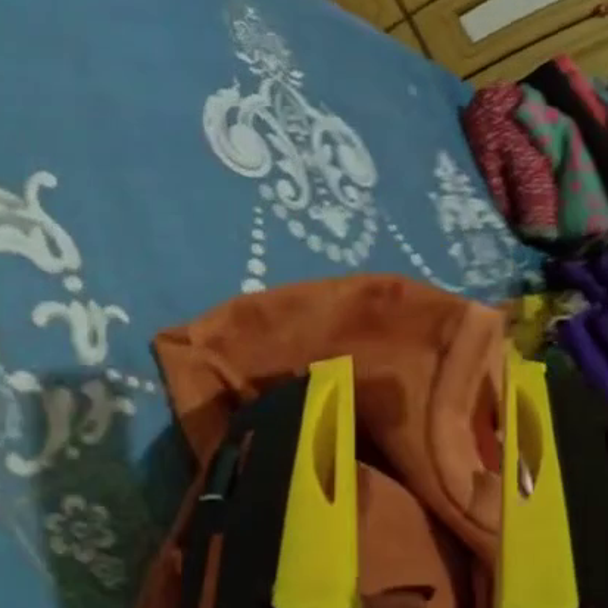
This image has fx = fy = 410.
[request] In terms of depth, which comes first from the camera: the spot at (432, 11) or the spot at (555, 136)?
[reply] The spot at (555, 136)
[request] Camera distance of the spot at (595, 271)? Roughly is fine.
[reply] ~0.72 m
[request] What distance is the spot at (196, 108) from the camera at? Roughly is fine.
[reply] ~0.46 m
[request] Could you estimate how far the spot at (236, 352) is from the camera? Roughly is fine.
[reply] ~0.33 m
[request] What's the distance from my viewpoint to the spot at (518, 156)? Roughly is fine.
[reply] ~1.01 m
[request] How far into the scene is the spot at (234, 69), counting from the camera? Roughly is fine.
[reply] ~0.52 m
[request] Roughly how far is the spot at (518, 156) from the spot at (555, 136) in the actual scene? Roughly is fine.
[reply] ~0.12 m
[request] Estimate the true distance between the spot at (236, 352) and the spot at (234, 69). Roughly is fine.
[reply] ~0.40 m
